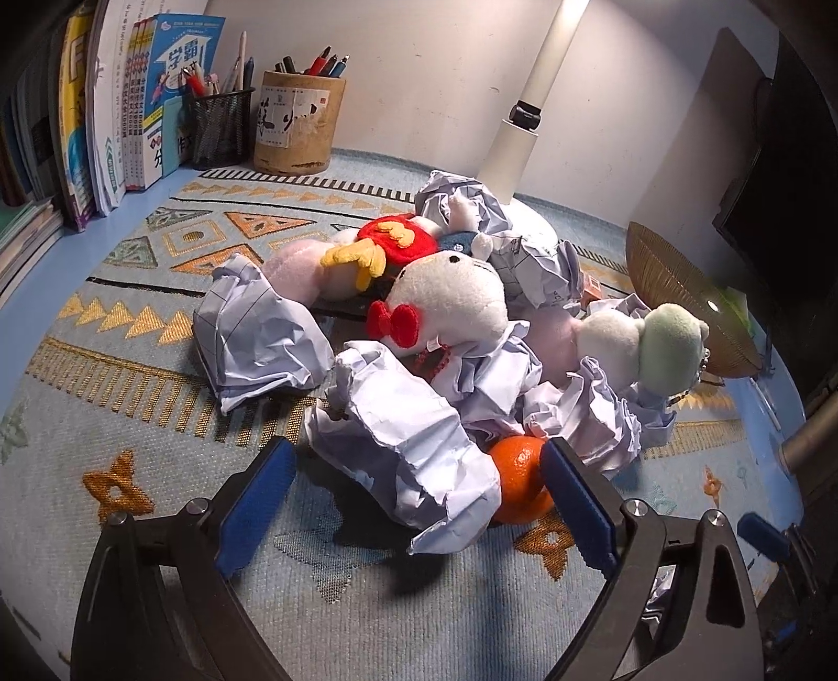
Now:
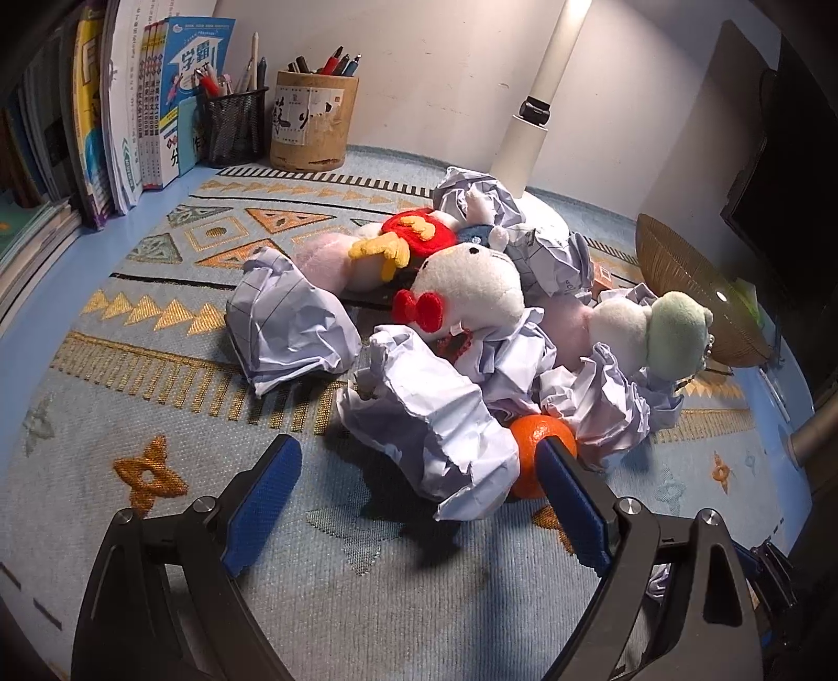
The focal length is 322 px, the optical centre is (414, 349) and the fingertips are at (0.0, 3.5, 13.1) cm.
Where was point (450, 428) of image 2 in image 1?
[424, 456]
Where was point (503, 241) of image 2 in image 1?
[486, 249]
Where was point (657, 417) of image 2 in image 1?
[648, 435]
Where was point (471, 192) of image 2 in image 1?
[454, 197]
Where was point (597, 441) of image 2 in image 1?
[585, 461]
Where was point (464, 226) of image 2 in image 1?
[446, 233]
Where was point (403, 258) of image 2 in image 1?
[378, 267]
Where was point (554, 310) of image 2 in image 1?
[541, 322]
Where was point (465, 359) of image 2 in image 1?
[443, 377]
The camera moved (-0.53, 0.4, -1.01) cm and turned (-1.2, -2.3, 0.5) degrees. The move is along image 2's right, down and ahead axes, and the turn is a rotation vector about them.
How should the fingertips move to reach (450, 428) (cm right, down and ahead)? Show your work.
Match in image 1: (424, 456)
Lens distortion: too large to triangulate
Depth ~ 9.9 cm
Right of the camera = (x - centre x) * depth / focal length = (450 - 414) * 9.9 / 322 = 1.1 cm
Down from the camera = (y - centre y) * depth / focal length = (428 - 349) * 9.9 / 322 = 2.4 cm
From the fingertips = (right, down, depth) - fingertips = (1.1, 2.4, 9.9) - (0.0, 3.5, 13.1) = (1.1, -1.1, -3.2) cm
Between the fingers? no
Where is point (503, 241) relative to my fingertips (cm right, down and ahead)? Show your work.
Match in image 1: (486, 249)
Lens distortion: small
With the camera's turn undone = (486, 249) rotated by (1.2, 2.3, -0.5) degrees = (499, 240)
Disparity in x = 499 - 503 = -4 px, too small to triangulate
Depth ~ 15.4 cm
Right of the camera ~ 4.5 cm
Down from the camera ~ -5.5 cm
From the fingertips = (right, down, depth) - fingertips = (4.5, -5.5, 15.4) - (0.0, 3.5, 13.1) = (4.5, -9.0, 2.3) cm
Between the fingers? no
